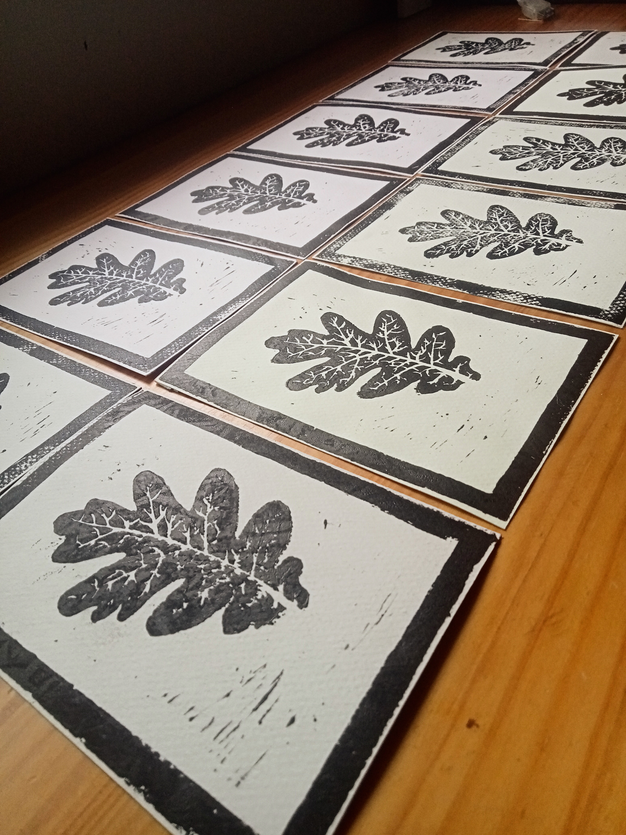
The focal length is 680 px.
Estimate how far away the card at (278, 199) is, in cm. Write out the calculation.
Edges: (121, 213), (400, 180)
True size: about 23.8 cm
Size in pixels = sqrt((400 - 121)^2 + (213 - 180)^2) = 281 px
Distance = focal length * true size / size in pixels = 680 * 23.8 / 281 = 57.6 cm
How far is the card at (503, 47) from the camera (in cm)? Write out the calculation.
Edges: (394, 59), (589, 31)
True size: about 24.5 cm
Size in pixels = sqrt((589 - 394)^2 + (59 - 31)^2) = 197 px
Distance = focal length * true size / size in pixels = 680 * 24.5 / 197 = 84.6 cm
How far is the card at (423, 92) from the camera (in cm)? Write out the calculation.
Edges: (330, 99), (542, 70)
True size: about 23.6 cm
Size in pixels = sqrt((542 - 330)^2 + (99 - 70)^2) = 214 px
Distance = focal length * true size / size in pixels = 680 * 23.6 / 214 = 75.0 cm
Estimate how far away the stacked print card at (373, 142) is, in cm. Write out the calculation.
Edges: (238, 148), (478, 118)
True size: about 23.6 cm
Size in pixels = sqrt((478 - 238)^2 + (148 - 118)^2) = 242 px
Distance = focal length * true size / size in pixels = 680 * 23.6 / 242 = 66.3 cm
